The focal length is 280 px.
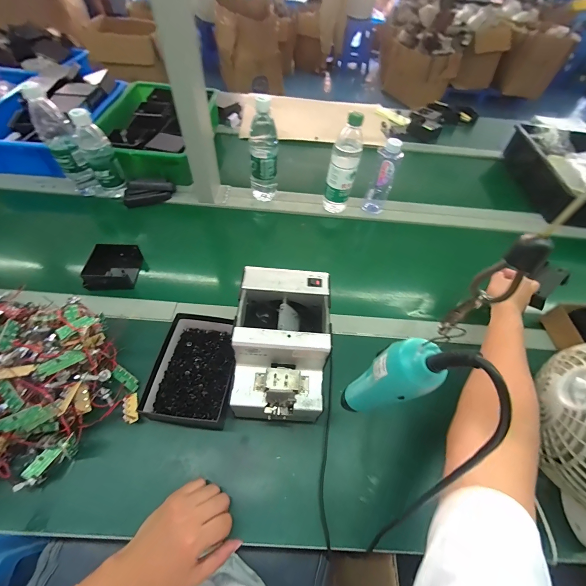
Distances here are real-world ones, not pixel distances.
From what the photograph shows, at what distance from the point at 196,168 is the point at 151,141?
19.3 centimetres

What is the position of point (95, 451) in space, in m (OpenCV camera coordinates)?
(-0.278, 0.224, 0.398)

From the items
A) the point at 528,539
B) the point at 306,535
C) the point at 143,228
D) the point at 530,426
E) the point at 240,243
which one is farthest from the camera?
the point at 240,243

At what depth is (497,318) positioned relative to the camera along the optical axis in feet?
1.471

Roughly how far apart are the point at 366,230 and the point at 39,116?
2.629 feet

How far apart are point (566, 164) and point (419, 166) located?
19.66 inches

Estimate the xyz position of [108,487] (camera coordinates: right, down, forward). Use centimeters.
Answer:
(-24.4, 25.8, 37.3)

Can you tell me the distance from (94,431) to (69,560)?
242mm

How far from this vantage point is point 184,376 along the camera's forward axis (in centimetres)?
44.5

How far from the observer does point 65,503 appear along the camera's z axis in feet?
1.185

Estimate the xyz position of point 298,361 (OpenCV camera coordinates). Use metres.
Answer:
(0.007, 0.096, 0.397)

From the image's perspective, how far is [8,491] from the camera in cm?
36.0

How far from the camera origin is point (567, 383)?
13.73 inches

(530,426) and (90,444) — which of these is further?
(90,444)

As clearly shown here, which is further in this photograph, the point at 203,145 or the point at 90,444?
the point at 203,145

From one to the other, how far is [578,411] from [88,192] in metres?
1.012

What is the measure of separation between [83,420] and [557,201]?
1.175 meters

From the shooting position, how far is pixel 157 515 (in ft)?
1.102

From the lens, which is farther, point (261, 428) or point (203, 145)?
point (203, 145)

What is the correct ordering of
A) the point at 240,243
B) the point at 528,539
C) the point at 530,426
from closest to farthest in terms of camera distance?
1. the point at 528,539
2. the point at 530,426
3. the point at 240,243

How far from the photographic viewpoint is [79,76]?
866mm

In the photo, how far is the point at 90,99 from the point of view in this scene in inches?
31.39

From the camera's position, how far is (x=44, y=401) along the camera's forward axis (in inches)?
14.74
